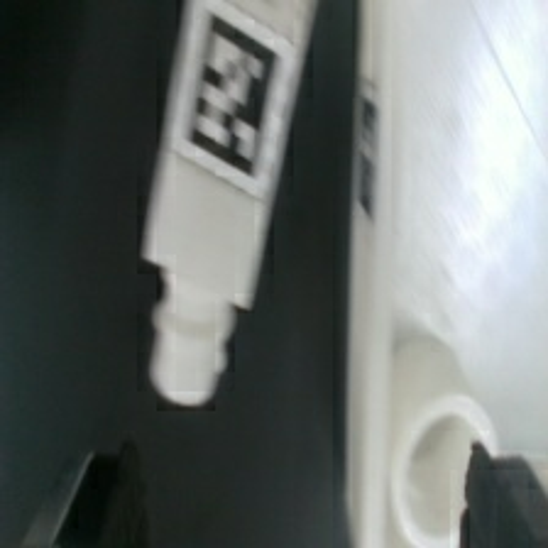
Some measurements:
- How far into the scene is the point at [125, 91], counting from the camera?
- Approximately 5.2 inches
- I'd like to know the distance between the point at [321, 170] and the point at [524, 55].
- Approximately 2.8 inches
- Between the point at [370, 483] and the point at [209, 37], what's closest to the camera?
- The point at [209, 37]
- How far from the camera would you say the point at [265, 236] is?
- Approximately 5.5 inches
